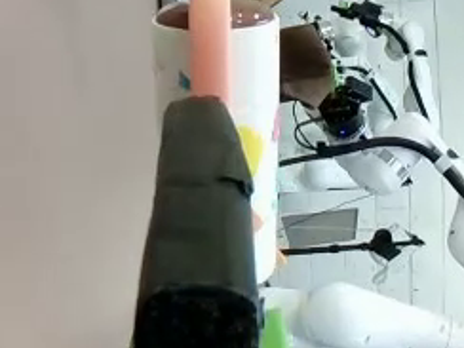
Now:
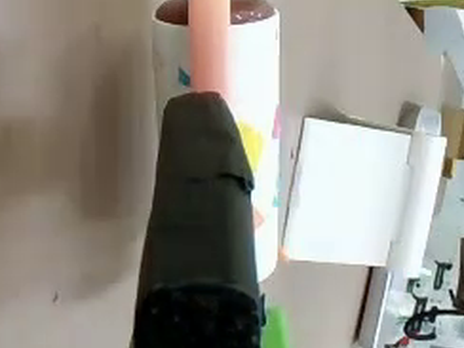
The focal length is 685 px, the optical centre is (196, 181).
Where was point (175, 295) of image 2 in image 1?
on the gripper
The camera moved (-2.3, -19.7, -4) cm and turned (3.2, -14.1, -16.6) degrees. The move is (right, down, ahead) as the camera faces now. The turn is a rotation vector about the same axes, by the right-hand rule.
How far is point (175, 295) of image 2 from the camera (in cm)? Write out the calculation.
Same point in image 1: it moves with the camera, so can't triangulate
Depth by eye: about 9.8 cm
